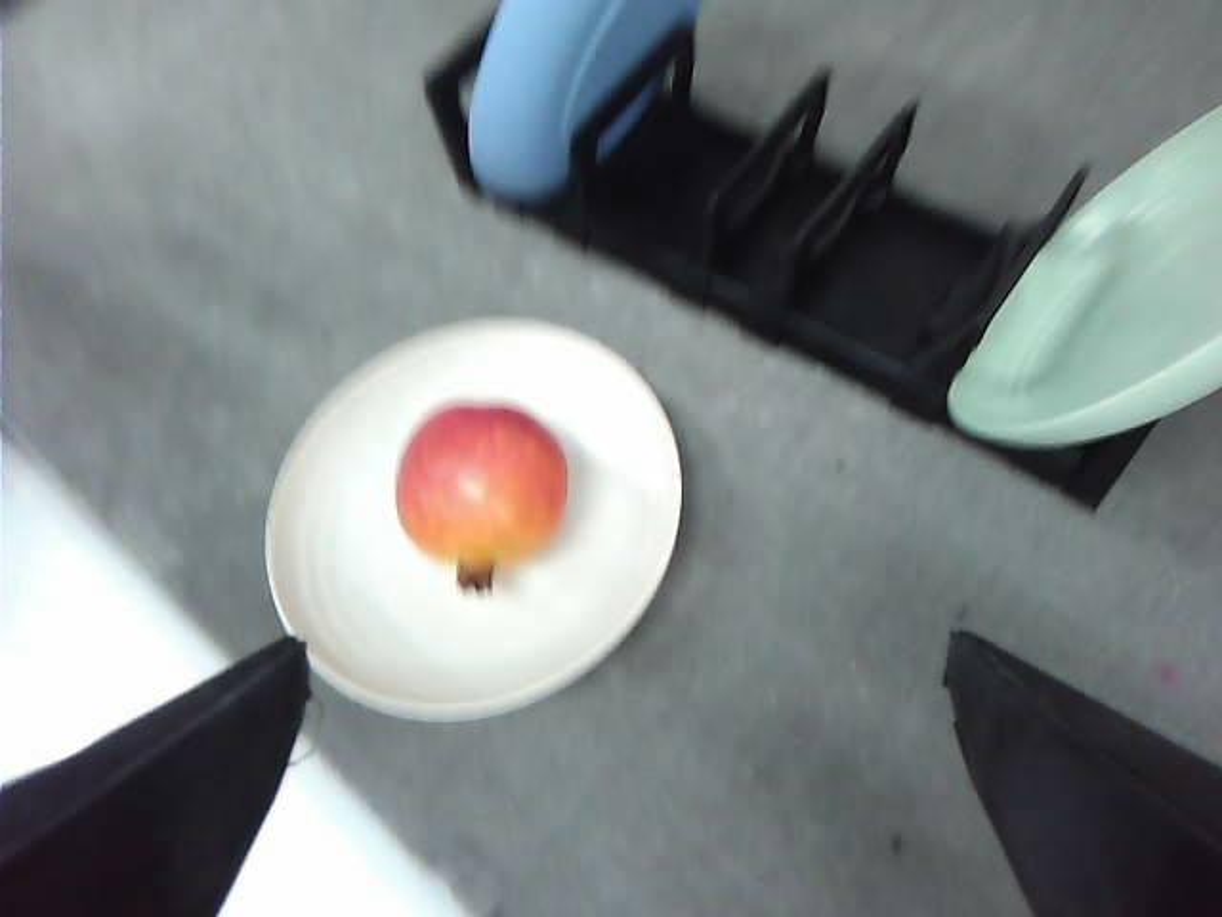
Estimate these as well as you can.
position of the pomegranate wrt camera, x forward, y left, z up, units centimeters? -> (36.1, 6.1, -1.3)
